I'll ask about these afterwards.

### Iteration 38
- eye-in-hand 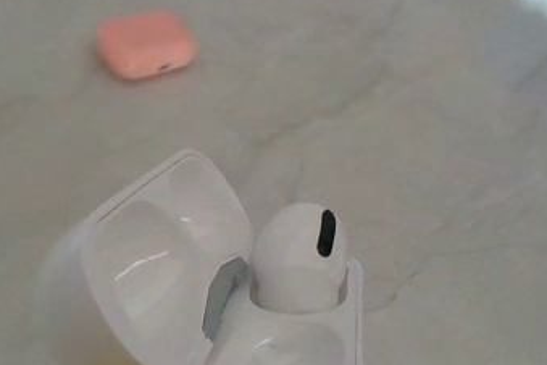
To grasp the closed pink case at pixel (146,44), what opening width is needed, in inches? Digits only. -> 2.5

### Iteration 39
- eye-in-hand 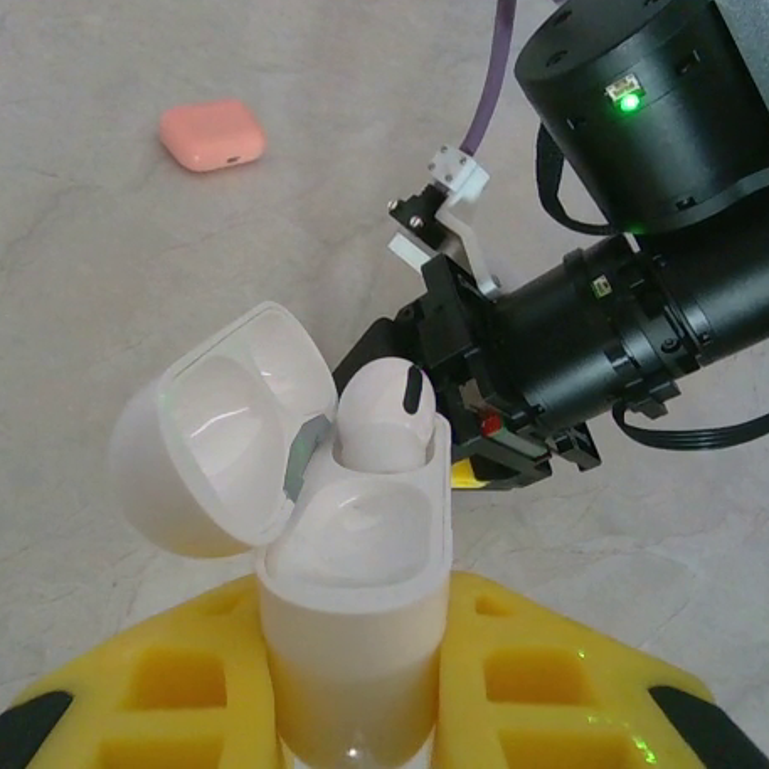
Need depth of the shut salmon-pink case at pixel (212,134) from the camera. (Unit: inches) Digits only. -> 15.0
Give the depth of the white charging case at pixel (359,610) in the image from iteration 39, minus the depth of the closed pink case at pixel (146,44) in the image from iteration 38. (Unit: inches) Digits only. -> -12.9
